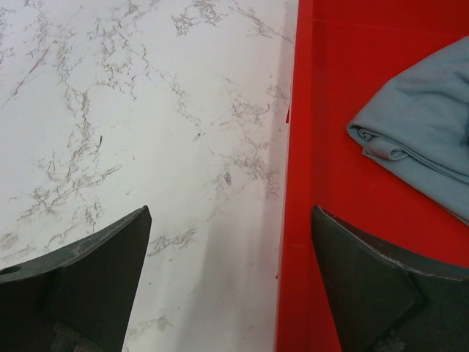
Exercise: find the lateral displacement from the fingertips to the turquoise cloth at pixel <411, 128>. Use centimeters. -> right: 15.9 cm
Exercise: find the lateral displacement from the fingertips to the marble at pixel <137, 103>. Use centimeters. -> left: 9.6 cm
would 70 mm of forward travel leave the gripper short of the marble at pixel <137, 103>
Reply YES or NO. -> YES
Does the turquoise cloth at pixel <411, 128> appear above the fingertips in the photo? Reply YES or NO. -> YES
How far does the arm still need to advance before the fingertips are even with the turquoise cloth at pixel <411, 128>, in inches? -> 4.4 in
